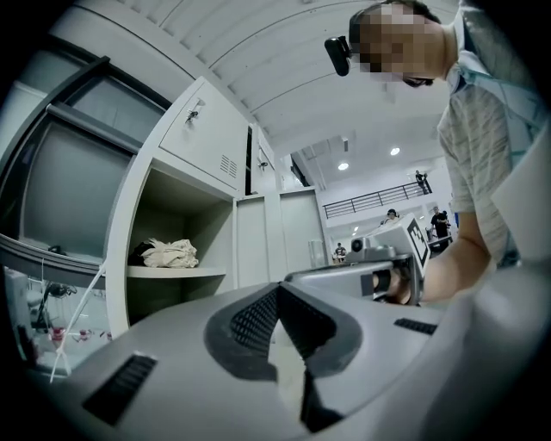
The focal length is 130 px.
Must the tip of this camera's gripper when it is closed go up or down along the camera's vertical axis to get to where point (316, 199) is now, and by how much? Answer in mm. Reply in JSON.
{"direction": "up", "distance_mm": 110}

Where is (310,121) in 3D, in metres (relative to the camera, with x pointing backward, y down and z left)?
(-1.509, -1.353, -0.474)

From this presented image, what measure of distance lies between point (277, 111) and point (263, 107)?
19.5cm

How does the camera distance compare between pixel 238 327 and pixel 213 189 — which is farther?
pixel 213 189

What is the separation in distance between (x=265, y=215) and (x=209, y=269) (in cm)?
20.7

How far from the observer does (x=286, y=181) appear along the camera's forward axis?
822 mm

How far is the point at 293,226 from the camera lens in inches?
13.57

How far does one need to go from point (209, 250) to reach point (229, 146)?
369mm

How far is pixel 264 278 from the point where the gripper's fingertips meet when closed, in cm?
22.3

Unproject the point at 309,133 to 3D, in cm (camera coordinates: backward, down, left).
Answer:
(-155.5, -117.6, -45.8)

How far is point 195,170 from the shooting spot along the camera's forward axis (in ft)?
0.902

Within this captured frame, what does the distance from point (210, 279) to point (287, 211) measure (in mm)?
334

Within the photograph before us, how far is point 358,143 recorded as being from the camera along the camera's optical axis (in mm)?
3566

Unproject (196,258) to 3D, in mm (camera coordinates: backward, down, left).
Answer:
(-450, 152, 309)

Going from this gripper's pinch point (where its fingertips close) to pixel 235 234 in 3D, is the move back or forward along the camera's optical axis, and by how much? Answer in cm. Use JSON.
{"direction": "forward", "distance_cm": 24.0}

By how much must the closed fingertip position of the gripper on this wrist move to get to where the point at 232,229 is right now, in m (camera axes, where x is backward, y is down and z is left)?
(-0.242, -0.026, 0.128)

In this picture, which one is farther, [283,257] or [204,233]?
[204,233]

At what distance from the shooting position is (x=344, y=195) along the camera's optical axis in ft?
17.713

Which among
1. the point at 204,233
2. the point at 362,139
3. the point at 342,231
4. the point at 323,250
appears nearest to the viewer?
the point at 323,250

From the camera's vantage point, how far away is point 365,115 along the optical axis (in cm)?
125.8

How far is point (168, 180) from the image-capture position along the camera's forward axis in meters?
0.256

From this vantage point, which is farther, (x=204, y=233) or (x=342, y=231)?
(x=342, y=231)

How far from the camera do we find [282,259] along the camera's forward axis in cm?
31.3

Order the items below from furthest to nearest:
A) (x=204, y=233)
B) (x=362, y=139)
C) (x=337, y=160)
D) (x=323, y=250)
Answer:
1. (x=337, y=160)
2. (x=362, y=139)
3. (x=204, y=233)
4. (x=323, y=250)

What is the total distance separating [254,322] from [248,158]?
1.791 feet

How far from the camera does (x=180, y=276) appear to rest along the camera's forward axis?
0.234 m

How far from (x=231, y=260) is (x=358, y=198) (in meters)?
6.263
